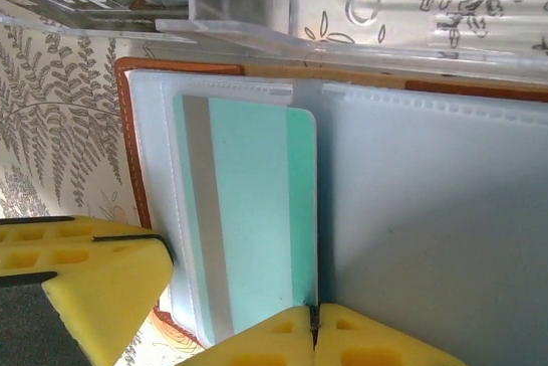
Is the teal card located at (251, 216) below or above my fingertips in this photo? above
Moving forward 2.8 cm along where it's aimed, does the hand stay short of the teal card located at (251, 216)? no
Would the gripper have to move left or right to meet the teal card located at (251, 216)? left
